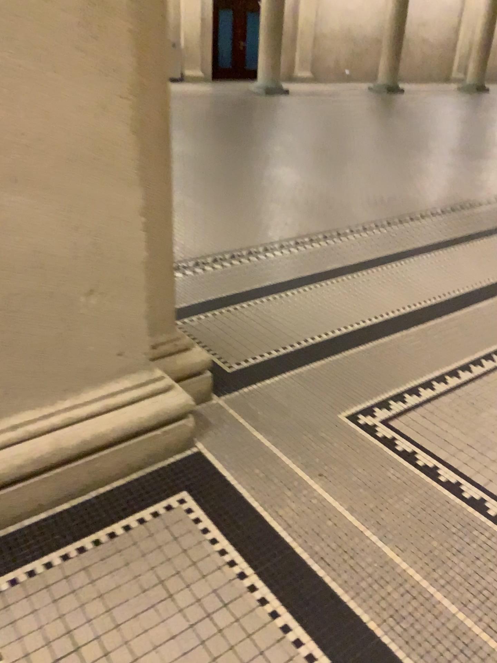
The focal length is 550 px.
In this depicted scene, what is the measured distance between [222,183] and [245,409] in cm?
306

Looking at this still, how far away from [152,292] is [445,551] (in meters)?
1.08

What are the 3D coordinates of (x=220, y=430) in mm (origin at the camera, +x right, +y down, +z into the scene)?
(-88, 340, 1774)

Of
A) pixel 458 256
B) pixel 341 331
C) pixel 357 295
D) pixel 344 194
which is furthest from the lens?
pixel 344 194

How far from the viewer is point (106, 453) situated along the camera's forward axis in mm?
1510

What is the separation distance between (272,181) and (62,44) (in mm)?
3677

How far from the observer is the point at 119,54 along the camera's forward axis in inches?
47.5

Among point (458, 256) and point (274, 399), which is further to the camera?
point (458, 256)

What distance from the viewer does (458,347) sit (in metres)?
2.34

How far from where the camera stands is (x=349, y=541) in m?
1.40

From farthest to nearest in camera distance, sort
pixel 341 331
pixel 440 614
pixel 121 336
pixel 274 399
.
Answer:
pixel 341 331, pixel 274 399, pixel 121 336, pixel 440 614

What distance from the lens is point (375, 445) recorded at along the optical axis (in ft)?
5.71

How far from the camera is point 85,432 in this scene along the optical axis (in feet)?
4.78

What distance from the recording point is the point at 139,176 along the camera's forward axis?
4.52 feet

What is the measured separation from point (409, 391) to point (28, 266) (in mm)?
1385

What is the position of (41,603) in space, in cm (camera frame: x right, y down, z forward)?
(-45, 61, 121)

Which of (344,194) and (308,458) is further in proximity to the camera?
(344,194)

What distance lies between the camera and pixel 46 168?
1.20 meters

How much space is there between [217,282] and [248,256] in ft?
1.52

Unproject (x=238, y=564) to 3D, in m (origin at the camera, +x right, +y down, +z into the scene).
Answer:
(-0.02, 0.57, 1.32)

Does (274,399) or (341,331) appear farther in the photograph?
(341,331)

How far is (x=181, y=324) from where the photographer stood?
2.41 m

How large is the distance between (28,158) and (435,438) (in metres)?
1.43
